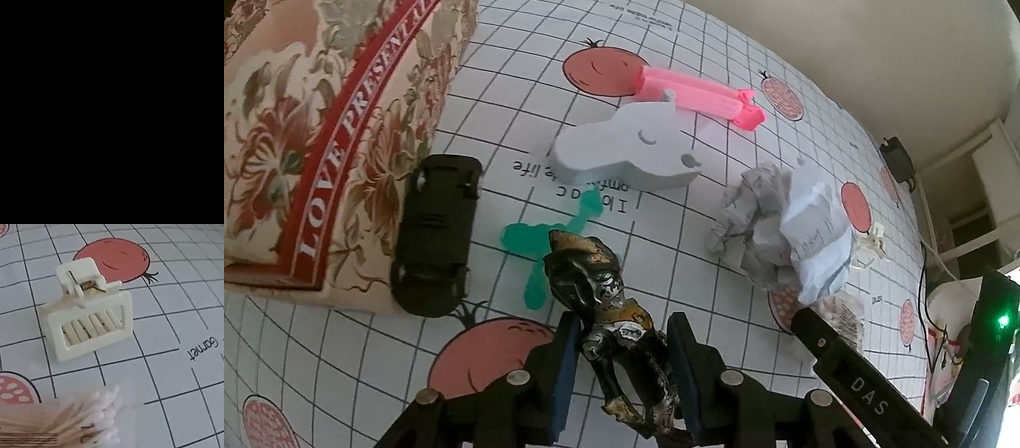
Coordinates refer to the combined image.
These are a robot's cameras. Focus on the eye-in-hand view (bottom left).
The distance from the camera to the point at <84, 235> is 220 mm.
The point at <188, 335> is at a depth of 162 mm.
From the viewpoint of this photo, the point at <47, 441> is 85 mm away.
The scene depth at the point at <213, 301> is 186 mm.
The range from the camera to the point at <29, 421> is 90 mm.
The point at <42, 261> sits 192 mm from the camera.
Relative to the camera, the point at <119, 363> sits at a depth of 143 mm.
The point at <213, 301> and the point at <47, 441> are 160 mm apart.
